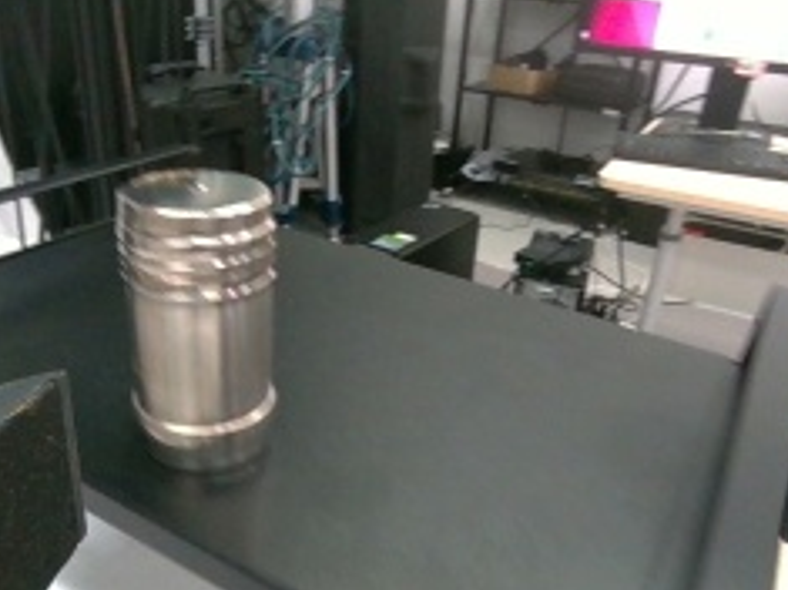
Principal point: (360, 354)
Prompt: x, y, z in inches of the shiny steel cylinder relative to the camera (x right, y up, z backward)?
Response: (-1.6, 1.4, -7.1)

